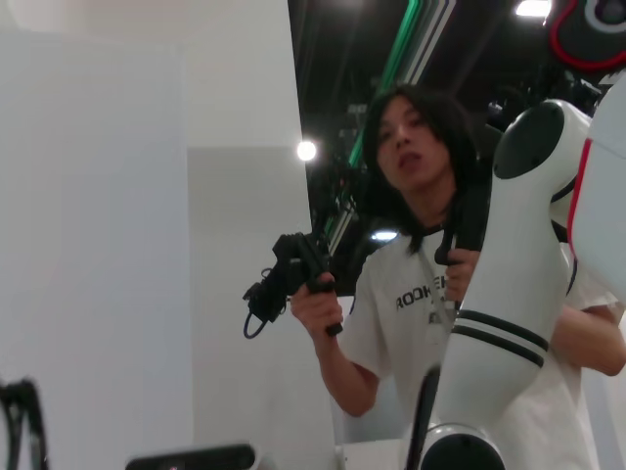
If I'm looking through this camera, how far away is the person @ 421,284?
Around 46.1 in.

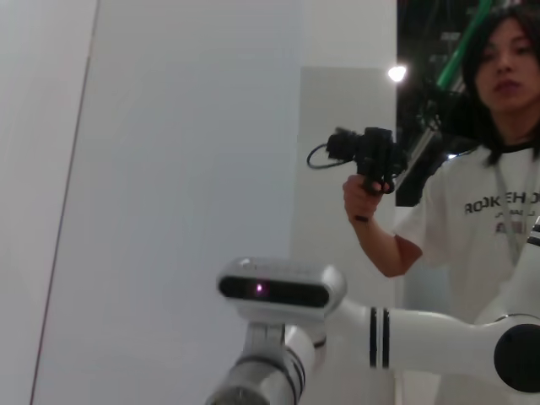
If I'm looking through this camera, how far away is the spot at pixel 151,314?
Around 33.1 in.

